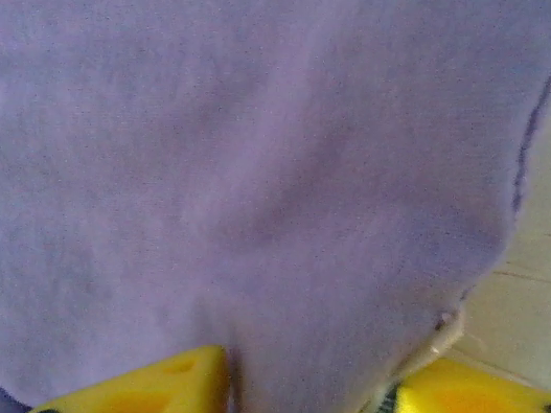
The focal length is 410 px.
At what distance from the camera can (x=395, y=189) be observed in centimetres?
7.7

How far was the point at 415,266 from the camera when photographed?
0.074 meters

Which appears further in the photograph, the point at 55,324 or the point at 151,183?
the point at 55,324

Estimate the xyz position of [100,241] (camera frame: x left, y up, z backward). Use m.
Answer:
(0.049, -0.010, -0.118)

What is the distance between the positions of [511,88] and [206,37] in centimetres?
6.1

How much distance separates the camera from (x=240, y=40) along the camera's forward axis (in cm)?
8.6

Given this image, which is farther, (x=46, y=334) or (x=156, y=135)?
(x=46, y=334)

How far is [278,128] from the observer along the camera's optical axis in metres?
0.084

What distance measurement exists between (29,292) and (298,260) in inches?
3.68

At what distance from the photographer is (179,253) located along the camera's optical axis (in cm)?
10.4

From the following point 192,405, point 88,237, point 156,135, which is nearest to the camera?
point 192,405

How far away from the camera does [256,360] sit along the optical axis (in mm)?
85

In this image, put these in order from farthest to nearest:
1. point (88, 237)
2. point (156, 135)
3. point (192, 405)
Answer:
point (88, 237), point (156, 135), point (192, 405)

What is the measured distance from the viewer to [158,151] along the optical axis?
0.326ft

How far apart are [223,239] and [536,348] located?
0.229 ft

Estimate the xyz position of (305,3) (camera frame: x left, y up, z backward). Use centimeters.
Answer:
(-0.6, 3.9, -7.8)

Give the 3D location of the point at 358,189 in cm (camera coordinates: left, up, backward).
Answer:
(-1.6, 0.3, -8.0)

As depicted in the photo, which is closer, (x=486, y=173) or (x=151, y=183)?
(x=486, y=173)

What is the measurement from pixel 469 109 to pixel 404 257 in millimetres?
28

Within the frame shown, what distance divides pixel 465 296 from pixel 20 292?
0.128m

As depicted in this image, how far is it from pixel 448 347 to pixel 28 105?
122 mm

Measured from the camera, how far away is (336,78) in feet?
0.259

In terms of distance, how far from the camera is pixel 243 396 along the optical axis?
86mm
